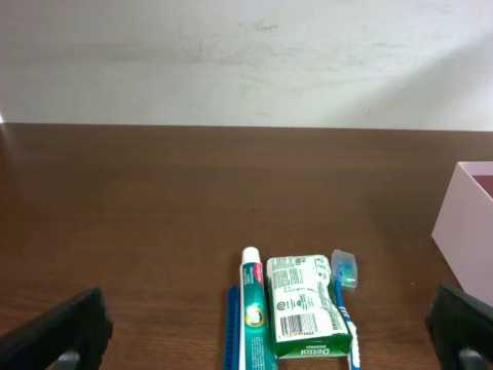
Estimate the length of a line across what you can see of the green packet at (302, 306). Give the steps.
Real size ≈ 5.1 cm
Edge pixels: (270, 309), (335, 304)
Size in the image = √((335 − 270)² + (309 − 304)²) = 65 px
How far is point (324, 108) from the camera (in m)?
0.602
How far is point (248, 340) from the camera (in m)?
0.246
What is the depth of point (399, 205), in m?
0.421
